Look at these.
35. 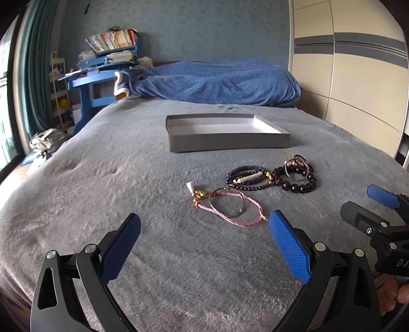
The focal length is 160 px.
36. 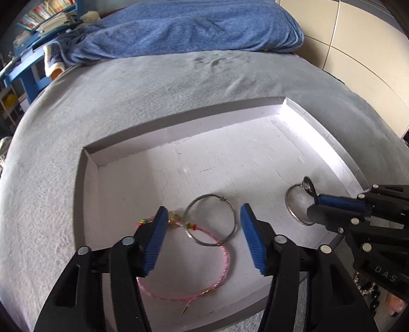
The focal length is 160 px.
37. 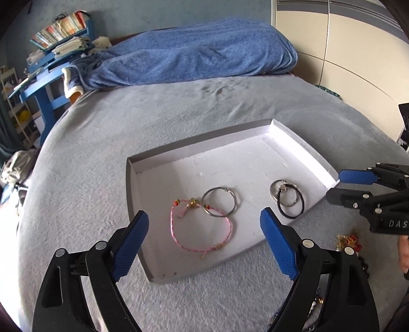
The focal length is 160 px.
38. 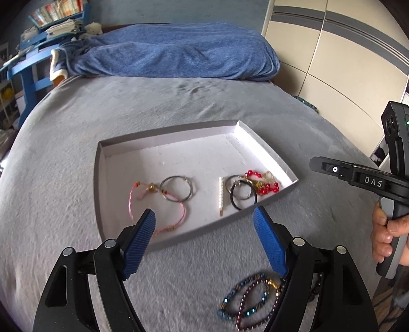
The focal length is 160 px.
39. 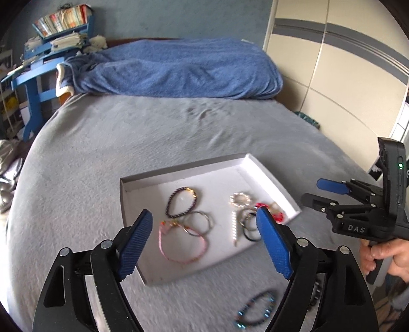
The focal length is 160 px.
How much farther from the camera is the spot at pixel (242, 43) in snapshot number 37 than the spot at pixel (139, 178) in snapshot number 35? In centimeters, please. 48.8 cm
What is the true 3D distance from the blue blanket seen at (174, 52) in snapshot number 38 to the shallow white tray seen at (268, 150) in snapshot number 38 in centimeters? approximately 75.5 cm
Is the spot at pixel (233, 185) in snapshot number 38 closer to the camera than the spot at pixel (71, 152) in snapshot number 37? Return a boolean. true
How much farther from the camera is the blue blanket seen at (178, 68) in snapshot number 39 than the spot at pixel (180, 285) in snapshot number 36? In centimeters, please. 66.4 cm
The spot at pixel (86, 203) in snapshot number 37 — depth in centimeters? approximately 21.2 cm
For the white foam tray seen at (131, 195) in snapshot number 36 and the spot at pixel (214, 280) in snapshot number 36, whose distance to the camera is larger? the white foam tray seen at (131, 195) in snapshot number 36
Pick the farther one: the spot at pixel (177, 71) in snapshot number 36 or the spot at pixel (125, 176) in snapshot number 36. the spot at pixel (177, 71) in snapshot number 36
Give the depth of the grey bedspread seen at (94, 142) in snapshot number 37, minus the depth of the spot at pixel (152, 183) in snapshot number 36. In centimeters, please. 18.2 cm
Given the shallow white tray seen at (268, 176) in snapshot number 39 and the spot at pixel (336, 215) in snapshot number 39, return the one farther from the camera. the shallow white tray seen at (268, 176) in snapshot number 39
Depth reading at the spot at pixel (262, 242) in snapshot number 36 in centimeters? approximately 7.3 cm
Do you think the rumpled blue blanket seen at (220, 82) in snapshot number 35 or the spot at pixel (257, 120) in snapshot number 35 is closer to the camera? the spot at pixel (257, 120) in snapshot number 35
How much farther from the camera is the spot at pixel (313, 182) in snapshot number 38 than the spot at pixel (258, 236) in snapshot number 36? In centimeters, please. 21.5 cm
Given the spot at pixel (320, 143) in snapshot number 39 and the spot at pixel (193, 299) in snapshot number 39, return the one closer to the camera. the spot at pixel (193, 299) in snapshot number 39
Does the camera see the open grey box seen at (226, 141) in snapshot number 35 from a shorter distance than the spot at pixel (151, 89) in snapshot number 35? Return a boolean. true
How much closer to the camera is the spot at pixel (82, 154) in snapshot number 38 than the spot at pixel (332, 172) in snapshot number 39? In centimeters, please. 19.5 cm
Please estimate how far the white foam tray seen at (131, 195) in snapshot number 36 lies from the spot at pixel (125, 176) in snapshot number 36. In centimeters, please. approximately 2.6 cm
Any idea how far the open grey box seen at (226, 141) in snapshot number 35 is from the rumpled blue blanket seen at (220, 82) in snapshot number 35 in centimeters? approximately 89.8 cm
